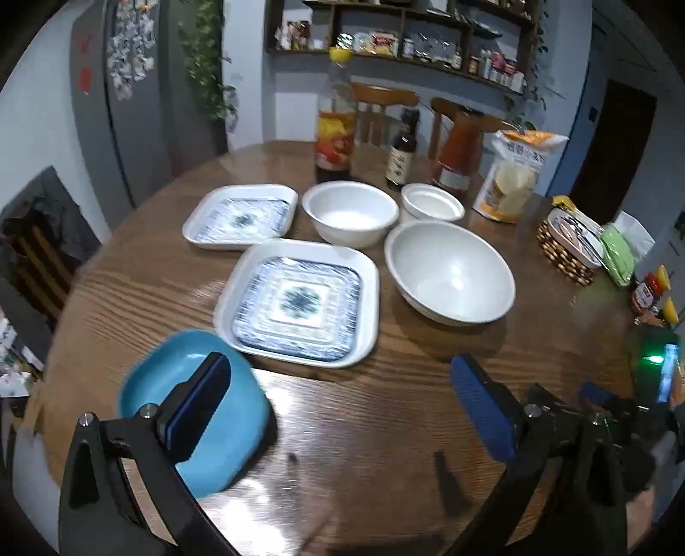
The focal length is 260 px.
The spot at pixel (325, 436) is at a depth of 15.6 cm.
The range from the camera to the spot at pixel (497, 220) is 33.1 cm.
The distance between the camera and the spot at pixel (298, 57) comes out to 96.4 cm.
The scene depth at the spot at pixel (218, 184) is 39.9 cm.
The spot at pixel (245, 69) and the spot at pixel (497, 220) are 129.5 cm apart.
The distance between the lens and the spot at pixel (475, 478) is 12.6 cm.
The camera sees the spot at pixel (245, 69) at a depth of 89.6 cm.
